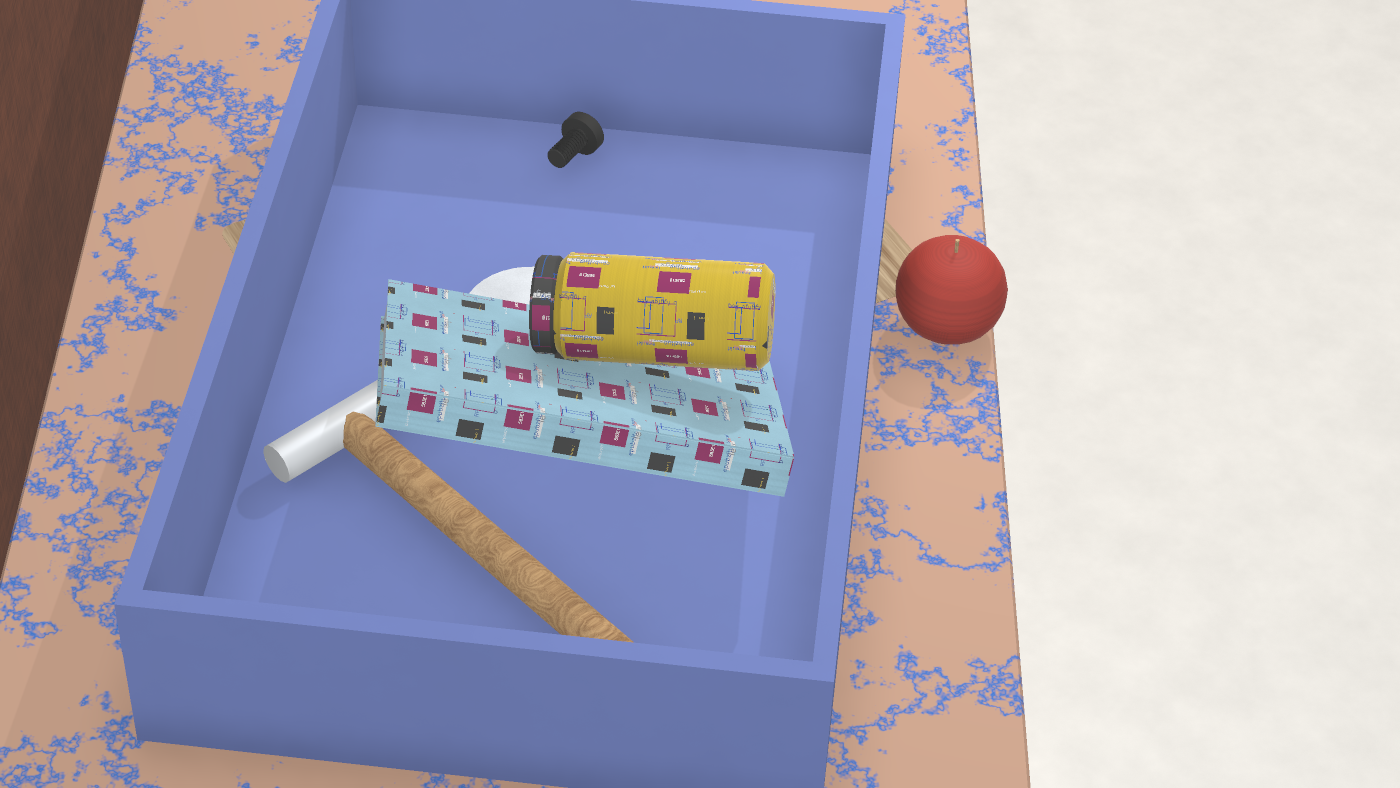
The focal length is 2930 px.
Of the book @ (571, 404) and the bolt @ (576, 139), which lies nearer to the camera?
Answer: the book
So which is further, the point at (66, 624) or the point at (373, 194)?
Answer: the point at (373, 194)
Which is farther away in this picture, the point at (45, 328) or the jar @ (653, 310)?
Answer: the point at (45, 328)
